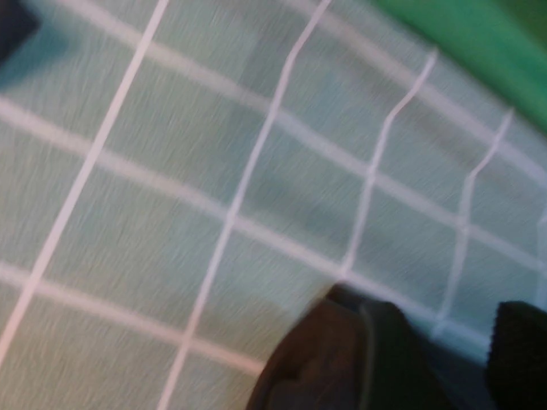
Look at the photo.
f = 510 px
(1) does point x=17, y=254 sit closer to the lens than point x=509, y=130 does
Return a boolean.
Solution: True
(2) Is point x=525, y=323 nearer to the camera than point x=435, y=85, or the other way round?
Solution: Point x=525, y=323
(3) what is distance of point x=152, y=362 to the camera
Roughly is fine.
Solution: 14 cm
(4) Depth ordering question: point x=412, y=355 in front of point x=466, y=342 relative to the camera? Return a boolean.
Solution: True
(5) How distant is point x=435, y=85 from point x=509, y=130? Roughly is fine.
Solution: 4 cm
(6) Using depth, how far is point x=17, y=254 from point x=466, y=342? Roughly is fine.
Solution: 16 cm
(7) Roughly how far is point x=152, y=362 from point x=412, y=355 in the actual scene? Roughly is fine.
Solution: 8 cm
